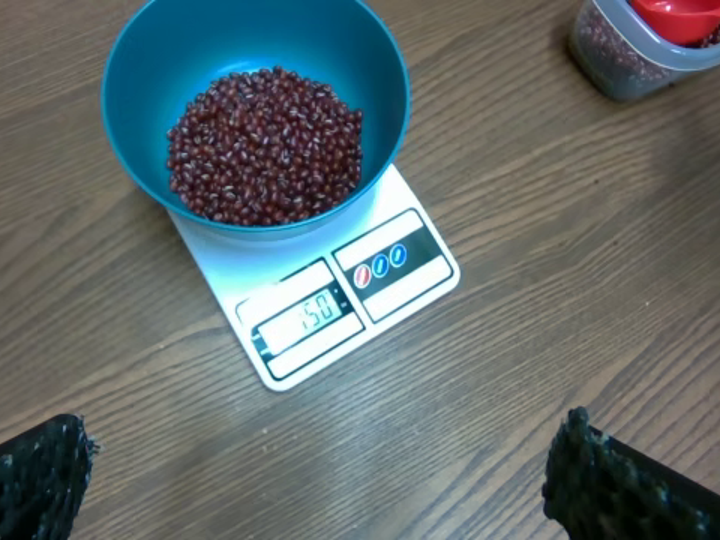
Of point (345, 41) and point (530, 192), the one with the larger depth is point (530, 192).
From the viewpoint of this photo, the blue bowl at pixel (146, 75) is 28.5 centimeters away.
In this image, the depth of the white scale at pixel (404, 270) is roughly 33.3 centimeters.
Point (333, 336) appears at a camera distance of 31.5 centimeters.
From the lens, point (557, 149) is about 39.6 centimeters away.
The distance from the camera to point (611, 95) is 40.7 centimeters.
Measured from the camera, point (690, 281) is 37.7 centimeters away.
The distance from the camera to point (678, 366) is 35.6 centimeters.
